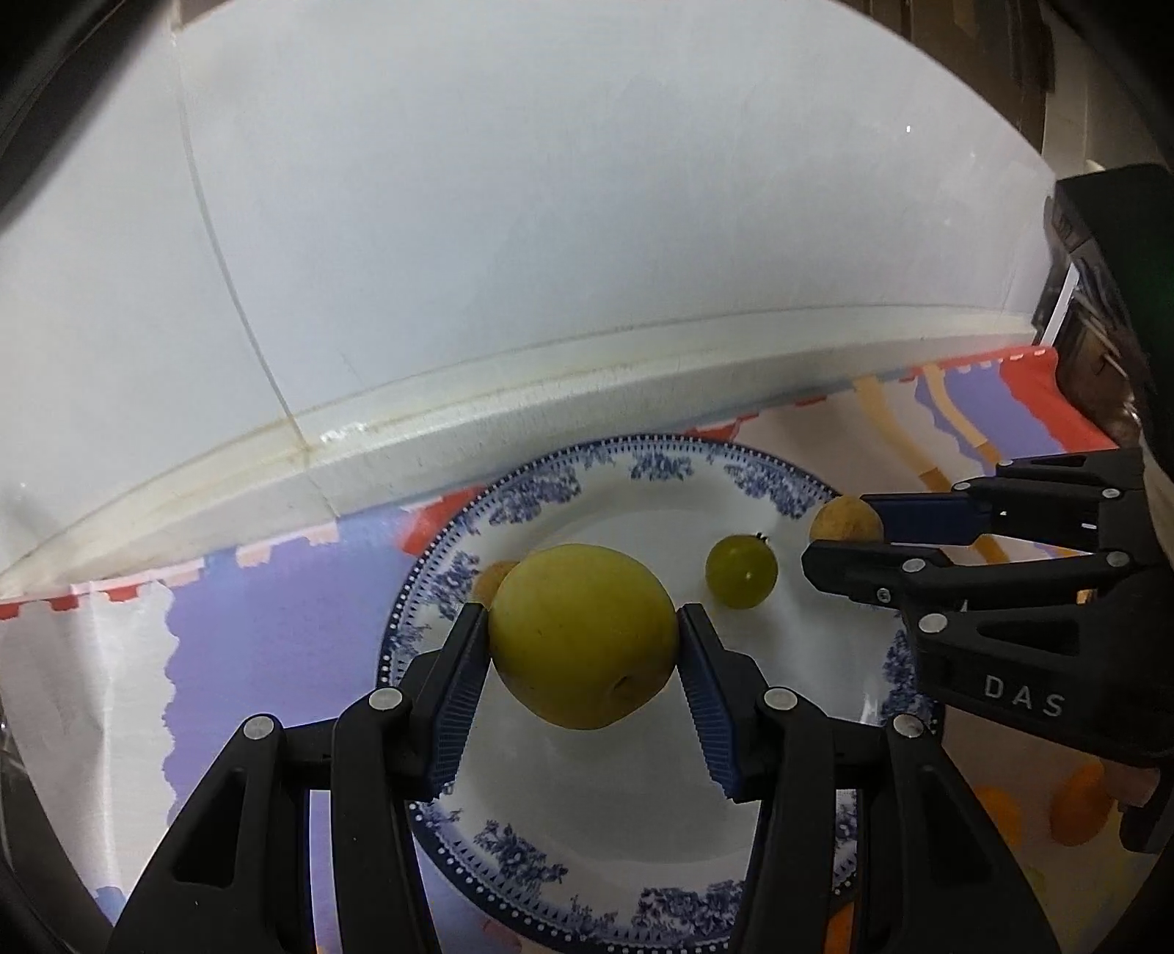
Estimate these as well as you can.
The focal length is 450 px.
**Question:** Does the large yellow-green apple at pixel (580, 621) measure wider than 3.1 inches across?
**Answer:** No.

**Question:** How far does the large yellow-green apple at pixel (580, 621) lie from the point of view of this shot?
**Answer:** 4.0 inches.

